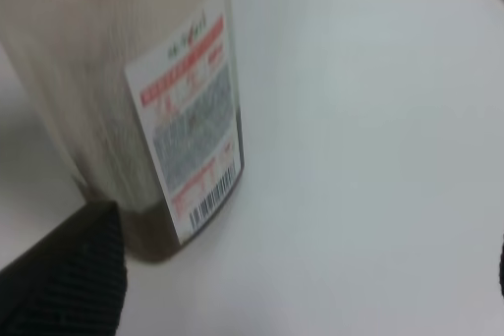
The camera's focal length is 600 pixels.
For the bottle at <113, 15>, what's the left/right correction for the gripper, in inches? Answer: 1.7 to the left
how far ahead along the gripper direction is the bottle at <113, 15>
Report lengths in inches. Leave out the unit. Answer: 1.5
